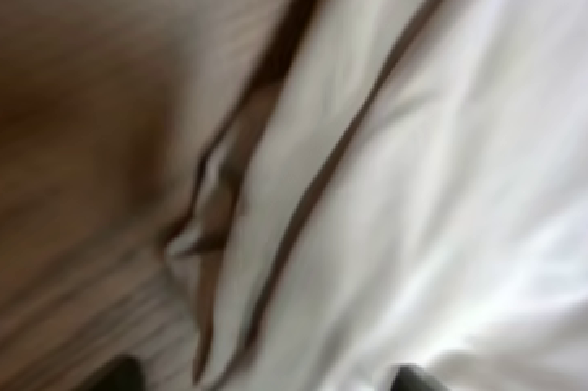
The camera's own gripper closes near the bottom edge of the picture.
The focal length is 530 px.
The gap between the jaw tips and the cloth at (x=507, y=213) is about 0.117 m.
